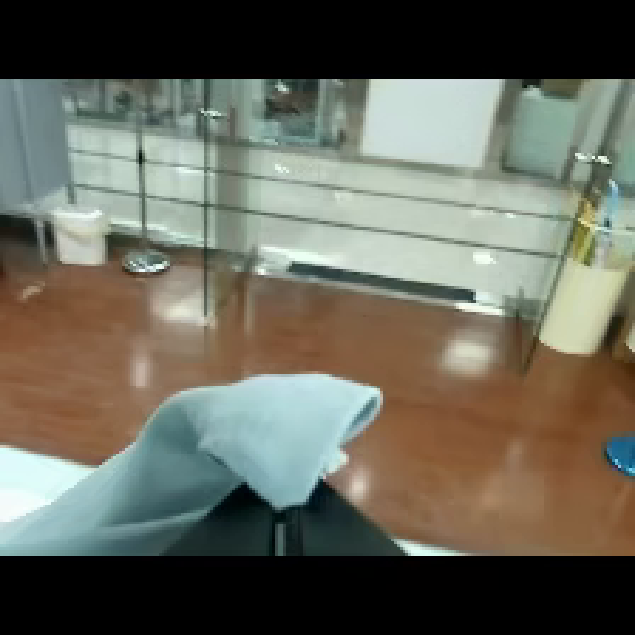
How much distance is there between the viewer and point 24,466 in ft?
3.27

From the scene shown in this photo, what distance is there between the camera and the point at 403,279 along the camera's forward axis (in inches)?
75.89

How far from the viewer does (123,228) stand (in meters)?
2.15

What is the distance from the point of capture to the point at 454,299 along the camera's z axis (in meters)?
1.90

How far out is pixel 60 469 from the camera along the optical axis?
0.99m

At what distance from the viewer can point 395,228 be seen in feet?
6.07

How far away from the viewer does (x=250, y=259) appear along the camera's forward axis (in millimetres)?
2067
